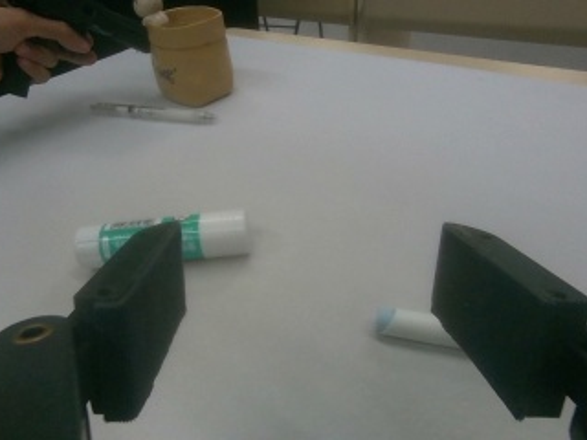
Find the depth of pixel (206,330). Use centimetres. Answer: 19
Depth to pixel (488,43), please. Use centimetres. Answer: 159
What's the camera depth reading for pixel (215,94) in centimetres? Answer: 40
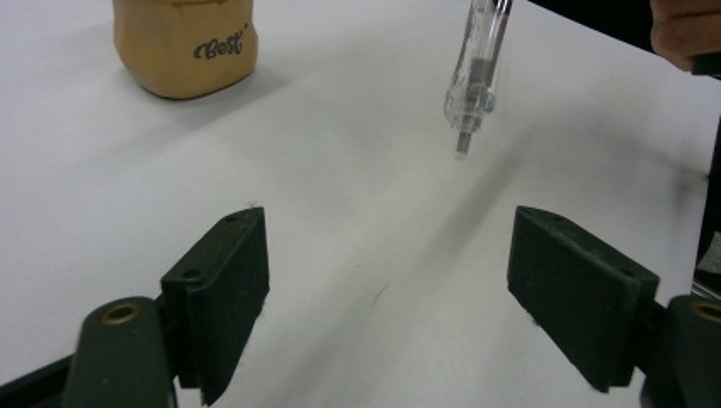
Find the depth of pixel (487,391). Use centimetres. Answer: 15
Depth to pixel (686,242), please. Use centimetres. Answer: 23
What's the camera depth reading for pixel (453,315) in centimetres? Answer: 17
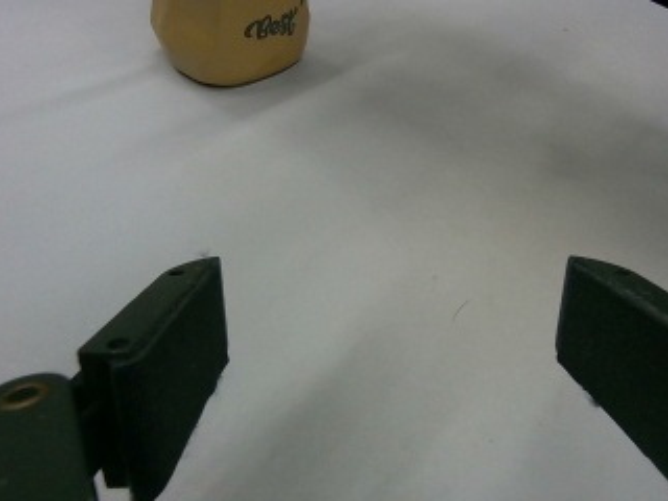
Find the depth of pixel (575,441). Use centimetres. Answer: 15
Depth to pixel (443,145), please. Use centimetres. Answer: 24
What's the camera depth reading for pixel (130,328) in centimetres? Answer: 7
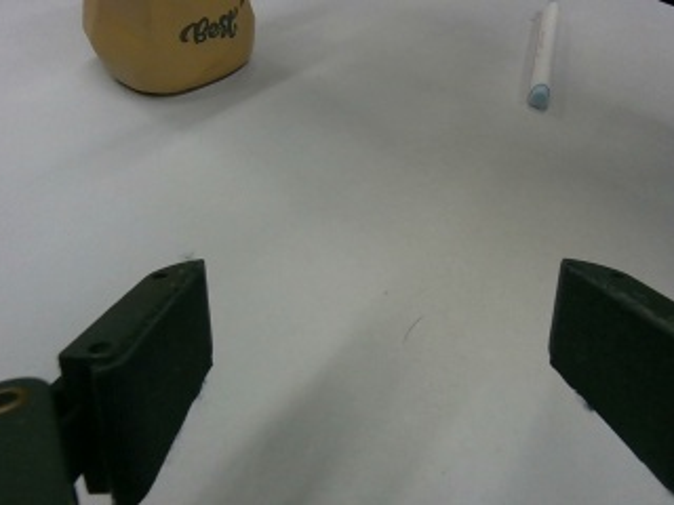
Find the depth of pixel (325,413). Use centimetres. Answer: 15
Depth to pixel (112,213), please. Use centimetres. Answer: 18
What's the camera depth reading for pixel (359,283) in centimetres? Answer: 18
